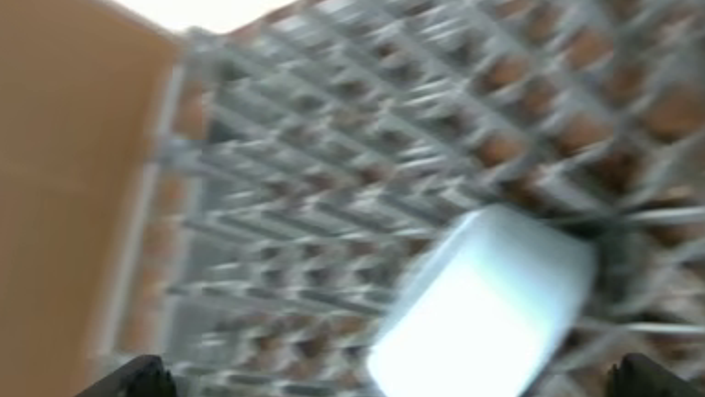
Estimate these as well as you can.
Operator: So how far away from us is the spot at [232, 392] in this picture?
Robot: 48.1 cm
Operator: When you look at this photo, can you tell me which of the two, the spot at [450, 212] or the spot at [355, 87], is positioned farther away from the camera that took it?
Robot: The spot at [355, 87]
Operator: camera to the spot at [33, 177] longer than camera to the rack near [340, 138]?
Robot: Yes
Operator: What's the additional depth of the spot at [112, 24] compared with the spot at [469, 171]?
Robot: 32.6 cm
Operator: How distant is the spot at [112, 24] from the rack near [340, 138]?
Robot: 38.7 cm
Operator: What's the distance from my viewpoint to the spot at [560, 388]?
Robot: 30.4 cm
Operator: distance the spot at [355, 87] and the spot at [232, 392]
Robot: 26.1 cm
